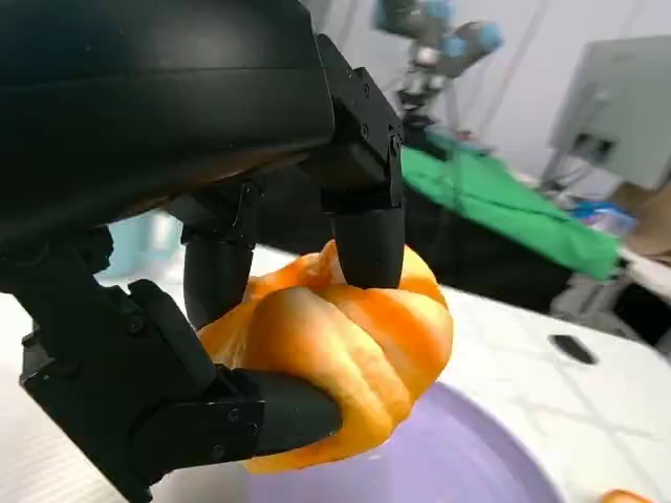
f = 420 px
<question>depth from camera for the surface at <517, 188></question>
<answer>98.1 centimetres</answer>
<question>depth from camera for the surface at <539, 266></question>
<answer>73.0 centimetres</answer>
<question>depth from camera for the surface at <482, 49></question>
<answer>114.8 centimetres</answer>
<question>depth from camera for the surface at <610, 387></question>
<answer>47.4 centimetres</answer>
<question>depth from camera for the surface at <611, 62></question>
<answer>111.4 centimetres</answer>
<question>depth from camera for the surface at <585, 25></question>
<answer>158.4 centimetres</answer>
